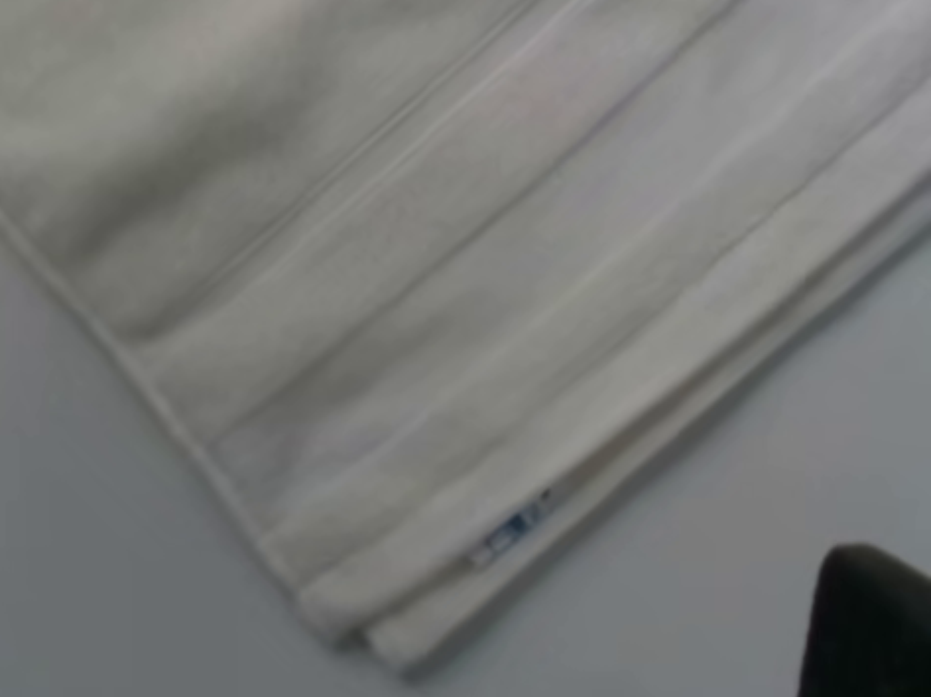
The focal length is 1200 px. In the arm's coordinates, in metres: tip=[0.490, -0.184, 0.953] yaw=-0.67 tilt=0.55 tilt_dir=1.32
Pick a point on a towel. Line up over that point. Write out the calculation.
Towel: at (439, 138)
Where the gripper would land: (471, 471)
Offset right in the picture ≈ -0.008 m
Offset up in the picture ≈ 0.092 m
Picture right, in the arm's axes = (cos(yaw), sin(yaw)) = (cos(-0.67), sin(-0.67)) = (0.784, -0.621)
Picture up, in the arm's axes = (-sin(yaw), cos(yaw)) = (0.621, 0.784)
Move = offset right × picture right + offset up × picture up = -0.008 × (0.784, -0.621) + 0.092 × (0.621, 0.784) = (0.051, 0.077) m
New position = tip + move = (0.490, -0.184) + (0.051, 0.077) = (0.541, -0.107) m
Distance to move = √(0.051² + 0.077²) = 0.092 m
Already lined up (within 0.02 m)? 0.092 ≥ 0.02, so no
